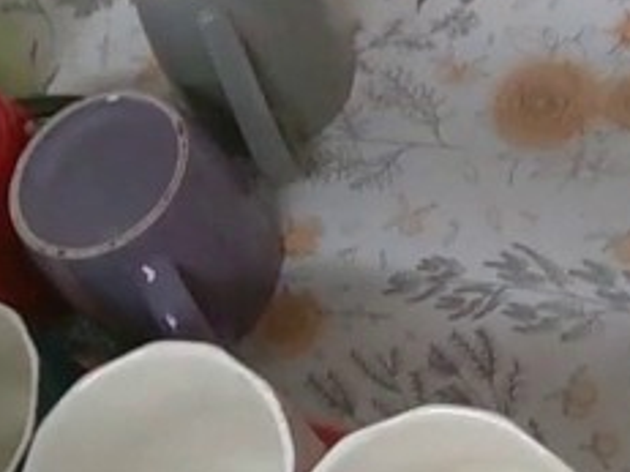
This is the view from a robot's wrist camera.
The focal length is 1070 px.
(1) To crop the purple mug at (148,230) out of the photo while keeping the cream mug at (167,465), which edge should you trim from: bottom or top?
Solution: top
(2) If a horizontal line sweeps up the photo from its bottom edge, which would it touch first, the cream mug at (167,465) or the purple mug at (148,230)?
Solution: the cream mug
